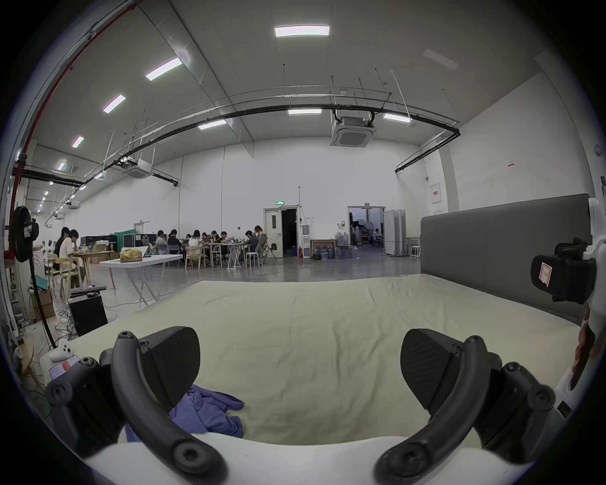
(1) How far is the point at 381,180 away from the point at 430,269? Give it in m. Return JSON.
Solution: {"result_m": 7.41}
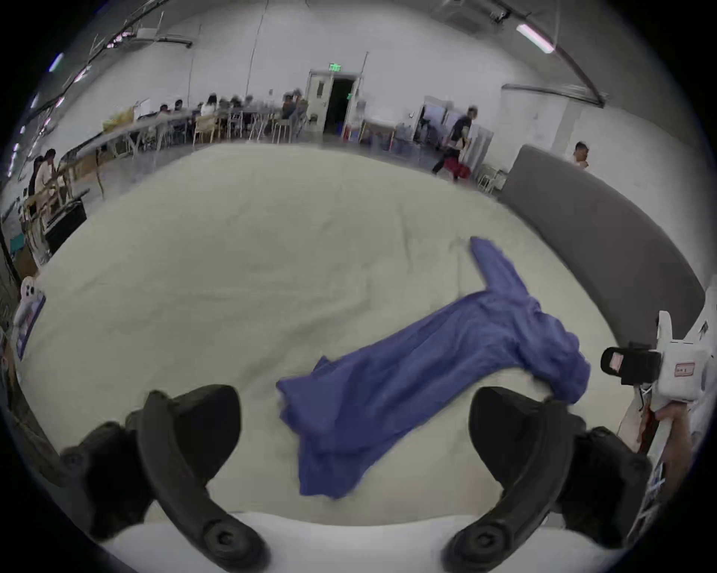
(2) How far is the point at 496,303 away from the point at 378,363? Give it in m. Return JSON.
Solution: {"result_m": 0.27}
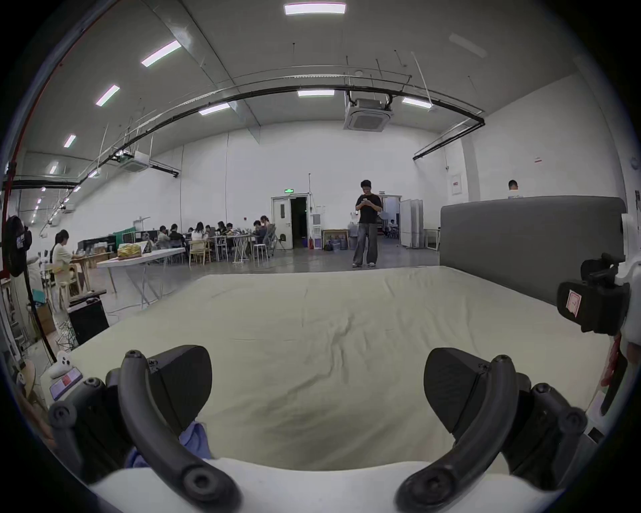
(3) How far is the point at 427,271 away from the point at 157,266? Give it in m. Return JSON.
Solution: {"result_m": 6.77}
